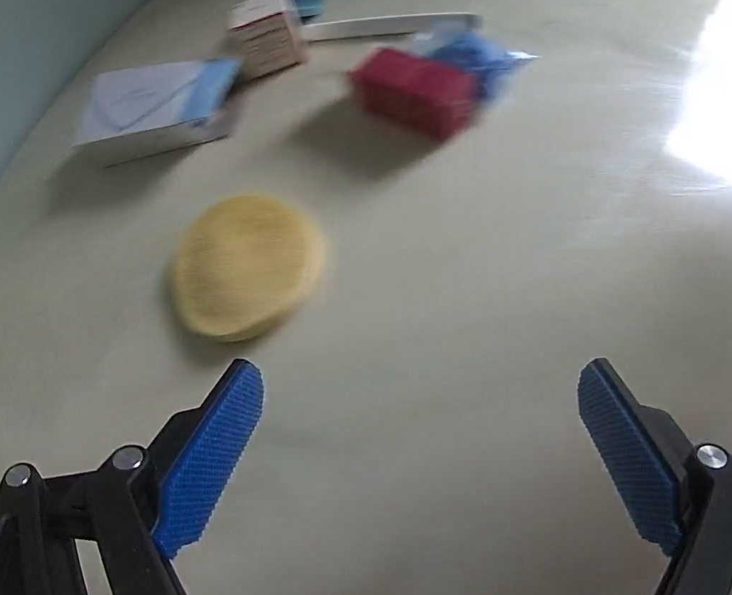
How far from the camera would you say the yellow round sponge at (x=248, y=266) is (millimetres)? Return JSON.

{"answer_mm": 208}

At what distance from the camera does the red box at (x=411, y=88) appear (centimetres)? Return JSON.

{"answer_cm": 20}

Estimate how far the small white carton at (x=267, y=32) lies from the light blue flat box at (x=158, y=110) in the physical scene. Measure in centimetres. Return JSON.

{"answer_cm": 8}

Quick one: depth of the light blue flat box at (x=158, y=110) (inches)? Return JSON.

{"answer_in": 9}

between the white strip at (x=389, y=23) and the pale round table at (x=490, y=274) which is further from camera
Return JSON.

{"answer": "white strip"}

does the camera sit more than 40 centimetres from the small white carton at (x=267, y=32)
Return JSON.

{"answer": false}

